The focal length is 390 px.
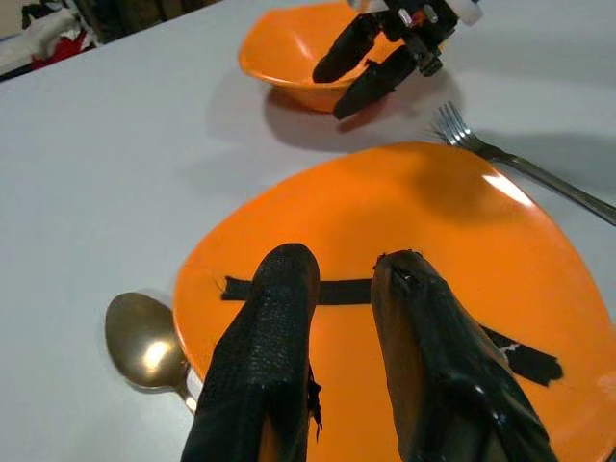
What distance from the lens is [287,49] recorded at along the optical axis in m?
0.395

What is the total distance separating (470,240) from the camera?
255 mm

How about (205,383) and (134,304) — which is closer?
(205,383)

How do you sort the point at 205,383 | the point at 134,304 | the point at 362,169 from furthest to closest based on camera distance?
the point at 362,169
the point at 134,304
the point at 205,383

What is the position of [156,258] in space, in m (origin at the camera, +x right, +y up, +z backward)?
(-0.112, -0.020, -0.274)

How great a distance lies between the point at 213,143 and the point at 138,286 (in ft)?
0.516

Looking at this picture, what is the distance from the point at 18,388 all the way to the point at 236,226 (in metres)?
0.154

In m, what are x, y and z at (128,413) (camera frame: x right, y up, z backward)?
(-0.098, -0.095, -0.203)

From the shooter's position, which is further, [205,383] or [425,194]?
[425,194]

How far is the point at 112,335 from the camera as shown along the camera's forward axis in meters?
0.227

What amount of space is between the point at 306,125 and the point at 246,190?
0.094m

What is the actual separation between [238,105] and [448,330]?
0.379 metres

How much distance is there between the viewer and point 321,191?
29.4cm

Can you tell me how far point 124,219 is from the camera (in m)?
0.306

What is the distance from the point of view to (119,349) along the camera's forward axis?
21.9cm

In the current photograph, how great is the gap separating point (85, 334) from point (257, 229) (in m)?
0.124

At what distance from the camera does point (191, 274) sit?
0.820 feet

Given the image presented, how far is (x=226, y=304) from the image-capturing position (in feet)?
0.768

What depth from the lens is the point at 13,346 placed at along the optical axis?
23.7 cm

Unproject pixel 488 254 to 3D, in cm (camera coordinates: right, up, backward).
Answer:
(10.6, -1.5, -24.6)

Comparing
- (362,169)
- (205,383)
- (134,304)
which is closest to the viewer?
(205,383)

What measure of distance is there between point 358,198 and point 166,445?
0.626 feet

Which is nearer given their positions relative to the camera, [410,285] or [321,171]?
[410,285]
